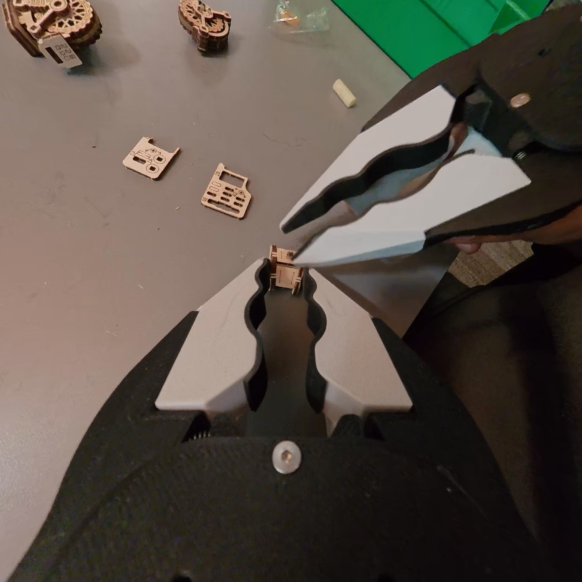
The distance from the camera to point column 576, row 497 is 98 mm.
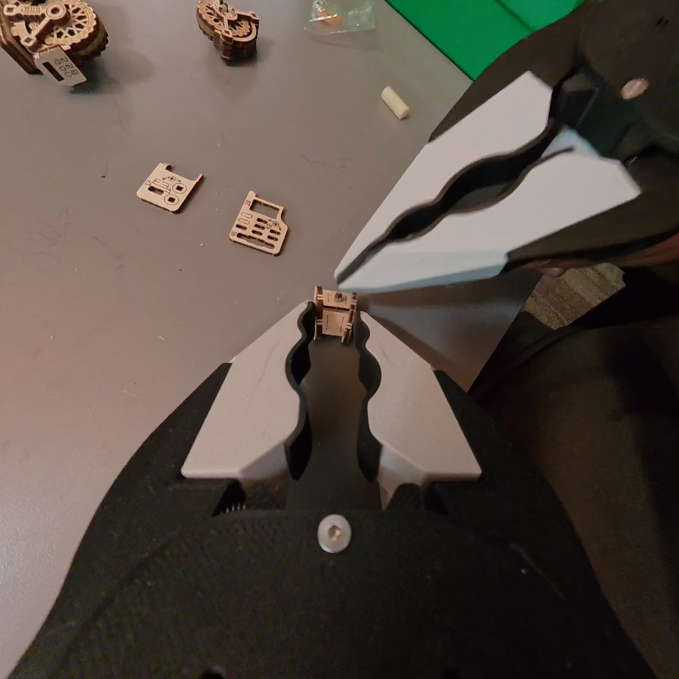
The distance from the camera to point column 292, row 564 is 46 mm.
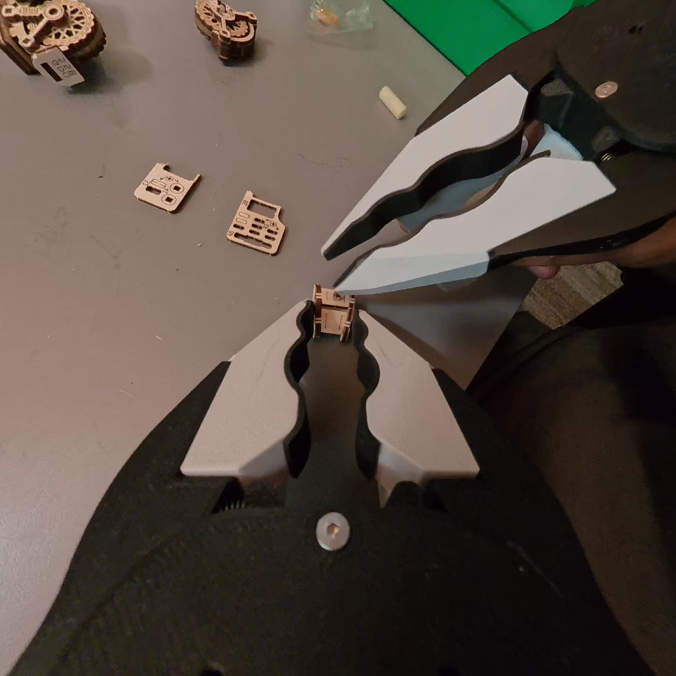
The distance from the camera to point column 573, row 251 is 98 mm.
